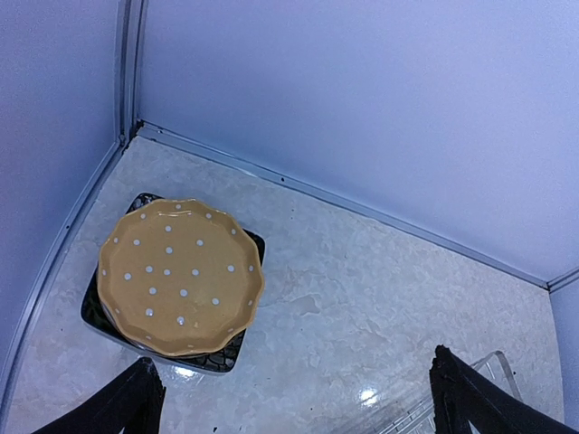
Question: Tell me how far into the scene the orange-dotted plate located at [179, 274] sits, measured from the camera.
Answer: 35.4 centimetres.

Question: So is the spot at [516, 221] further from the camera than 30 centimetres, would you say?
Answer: Yes.

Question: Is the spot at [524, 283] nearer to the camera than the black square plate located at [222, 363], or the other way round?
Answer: The black square plate located at [222, 363].

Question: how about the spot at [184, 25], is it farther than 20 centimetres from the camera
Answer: Yes.

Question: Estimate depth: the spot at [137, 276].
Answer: 33.3 centimetres.

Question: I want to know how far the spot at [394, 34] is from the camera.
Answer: 33.9 centimetres.

